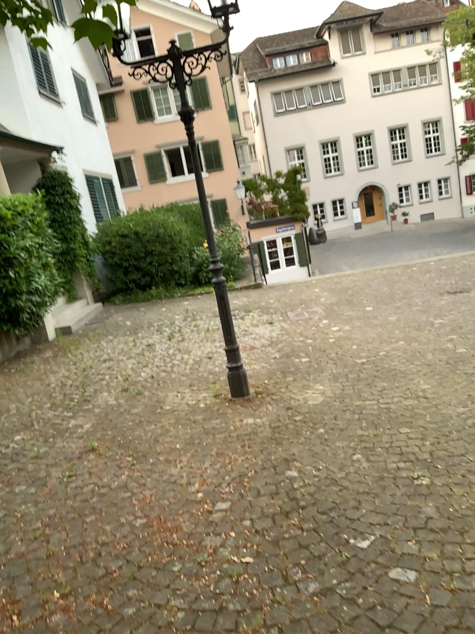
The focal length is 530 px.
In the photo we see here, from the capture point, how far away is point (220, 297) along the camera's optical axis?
4633 mm

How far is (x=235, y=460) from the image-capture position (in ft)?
11.7

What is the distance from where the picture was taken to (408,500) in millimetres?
2725

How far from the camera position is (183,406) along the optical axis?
493 cm

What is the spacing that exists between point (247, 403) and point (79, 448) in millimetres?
1458

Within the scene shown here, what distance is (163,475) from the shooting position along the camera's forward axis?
3518mm

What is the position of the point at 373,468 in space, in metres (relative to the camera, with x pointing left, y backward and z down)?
(-0.80, -3.14, 0.91)

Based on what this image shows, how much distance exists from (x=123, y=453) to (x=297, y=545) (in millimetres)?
1903

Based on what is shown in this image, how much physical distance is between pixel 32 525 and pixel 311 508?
1.67 meters

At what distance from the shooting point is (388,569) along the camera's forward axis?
7.28 ft

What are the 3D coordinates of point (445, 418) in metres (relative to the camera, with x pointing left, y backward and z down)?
(-1.47, -3.76, 0.73)

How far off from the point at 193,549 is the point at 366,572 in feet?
2.82

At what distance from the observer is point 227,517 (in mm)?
2859

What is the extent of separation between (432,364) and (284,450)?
83.3 inches

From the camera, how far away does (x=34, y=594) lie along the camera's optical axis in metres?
2.49

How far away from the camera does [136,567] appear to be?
101 inches

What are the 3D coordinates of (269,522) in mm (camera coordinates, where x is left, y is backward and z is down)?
(-162, -2744, 1073)
